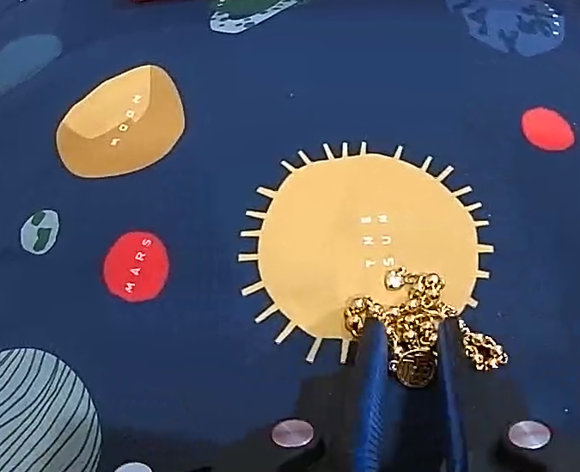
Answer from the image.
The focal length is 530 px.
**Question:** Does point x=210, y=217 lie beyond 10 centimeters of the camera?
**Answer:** Yes

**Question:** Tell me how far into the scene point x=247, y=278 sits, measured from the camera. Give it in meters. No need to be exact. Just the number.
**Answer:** 0.14

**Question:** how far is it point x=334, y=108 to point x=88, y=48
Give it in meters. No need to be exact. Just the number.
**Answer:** 0.11

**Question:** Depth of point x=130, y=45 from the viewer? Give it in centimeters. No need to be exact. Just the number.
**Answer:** 19

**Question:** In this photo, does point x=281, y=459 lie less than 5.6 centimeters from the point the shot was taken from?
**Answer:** No

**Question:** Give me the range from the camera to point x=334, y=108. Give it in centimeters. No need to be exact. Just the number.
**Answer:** 17

